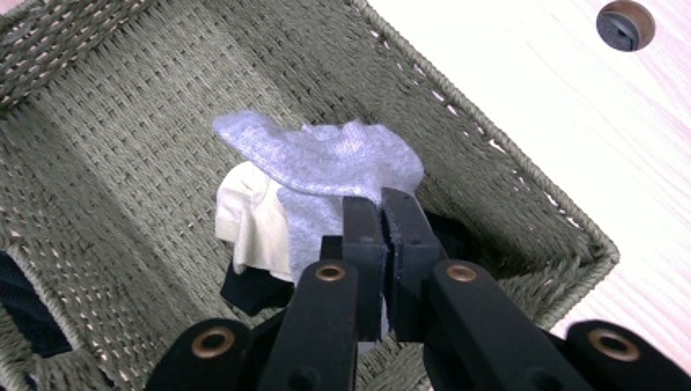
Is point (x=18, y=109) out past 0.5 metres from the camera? No
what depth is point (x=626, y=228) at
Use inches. 11.2 inches
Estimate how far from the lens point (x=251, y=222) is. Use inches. 10.1 inches
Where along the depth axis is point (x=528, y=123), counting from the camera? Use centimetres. 30.0 centimetres
